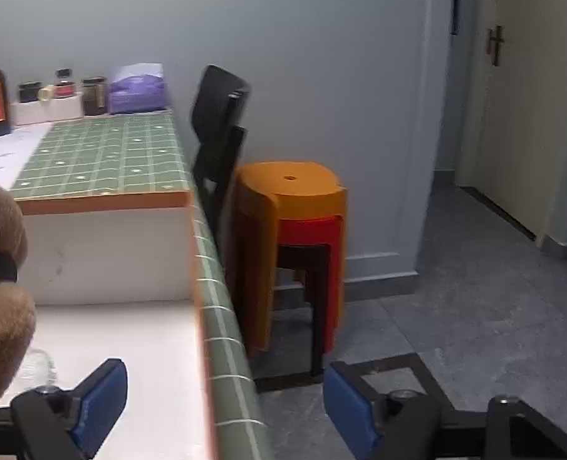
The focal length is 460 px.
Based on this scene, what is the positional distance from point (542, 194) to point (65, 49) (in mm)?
2252

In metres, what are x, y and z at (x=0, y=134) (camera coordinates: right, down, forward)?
(-0.675, -0.244, 0.977)

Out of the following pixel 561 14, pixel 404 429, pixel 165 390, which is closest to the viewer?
pixel 404 429

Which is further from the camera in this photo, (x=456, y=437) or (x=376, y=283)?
(x=376, y=283)

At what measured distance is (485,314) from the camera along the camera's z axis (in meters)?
1.677

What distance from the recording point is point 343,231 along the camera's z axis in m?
1.231

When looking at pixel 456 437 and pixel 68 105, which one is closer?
pixel 456 437

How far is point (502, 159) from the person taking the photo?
254.1cm

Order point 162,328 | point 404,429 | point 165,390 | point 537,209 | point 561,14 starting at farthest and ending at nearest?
1. point 537,209
2. point 561,14
3. point 162,328
4. point 165,390
5. point 404,429

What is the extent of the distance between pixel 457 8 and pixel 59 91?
2.304 metres

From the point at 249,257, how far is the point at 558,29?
1.966 m

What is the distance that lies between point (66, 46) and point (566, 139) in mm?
2133

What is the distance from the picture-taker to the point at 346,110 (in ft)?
4.610

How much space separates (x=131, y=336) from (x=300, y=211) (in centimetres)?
77.6

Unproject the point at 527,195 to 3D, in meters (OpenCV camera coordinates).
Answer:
(1.347, -0.202, 2.334)

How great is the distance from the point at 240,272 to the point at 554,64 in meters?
1.927

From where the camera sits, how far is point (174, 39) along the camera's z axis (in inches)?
46.13

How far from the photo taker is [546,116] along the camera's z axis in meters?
2.114

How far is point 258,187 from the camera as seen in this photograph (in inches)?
45.64

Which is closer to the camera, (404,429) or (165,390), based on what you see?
(404,429)

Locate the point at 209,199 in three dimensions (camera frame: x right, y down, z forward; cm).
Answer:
(-13.7, -5.8, 87.2)

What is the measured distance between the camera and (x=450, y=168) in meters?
2.914

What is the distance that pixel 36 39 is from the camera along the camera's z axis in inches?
41.41
